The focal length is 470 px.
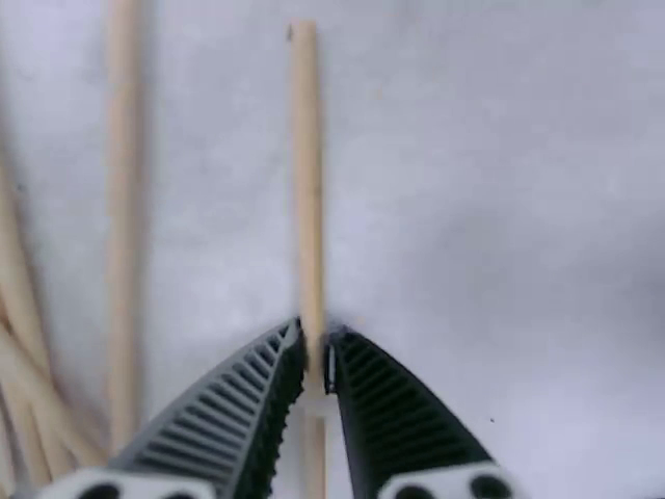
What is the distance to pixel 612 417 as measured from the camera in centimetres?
15.2

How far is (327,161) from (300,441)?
0.09 m

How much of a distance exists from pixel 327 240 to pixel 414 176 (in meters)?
0.03

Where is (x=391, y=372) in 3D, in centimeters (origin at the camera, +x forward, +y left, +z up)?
(10.8, -1.4, -2.8)

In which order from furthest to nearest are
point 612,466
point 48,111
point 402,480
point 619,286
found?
1. point 612,466
2. point 619,286
3. point 48,111
4. point 402,480

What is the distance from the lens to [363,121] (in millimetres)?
105

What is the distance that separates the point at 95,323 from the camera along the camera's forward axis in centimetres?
13.0

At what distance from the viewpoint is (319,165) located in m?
0.11

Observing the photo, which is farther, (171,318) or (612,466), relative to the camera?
(612,466)

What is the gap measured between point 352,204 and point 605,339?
0.09 meters

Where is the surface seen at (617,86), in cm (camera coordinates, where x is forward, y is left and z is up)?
(10.3, -6.3, 3.6)

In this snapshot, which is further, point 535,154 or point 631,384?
point 631,384

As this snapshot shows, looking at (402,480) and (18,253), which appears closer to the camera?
(402,480)

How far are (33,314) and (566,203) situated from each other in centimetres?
13.9

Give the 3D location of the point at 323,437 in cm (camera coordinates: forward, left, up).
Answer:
(14.8, 0.2, -5.8)

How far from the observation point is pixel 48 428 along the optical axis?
13.7cm

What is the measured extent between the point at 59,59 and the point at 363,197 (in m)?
0.07

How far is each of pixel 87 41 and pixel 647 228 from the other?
13.6 centimetres

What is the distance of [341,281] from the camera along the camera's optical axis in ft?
0.41

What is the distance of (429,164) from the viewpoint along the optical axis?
110mm

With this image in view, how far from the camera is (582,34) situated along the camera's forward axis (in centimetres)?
9.8

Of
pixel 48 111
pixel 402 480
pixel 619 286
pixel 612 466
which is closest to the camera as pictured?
pixel 402 480

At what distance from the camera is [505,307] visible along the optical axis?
13.0cm
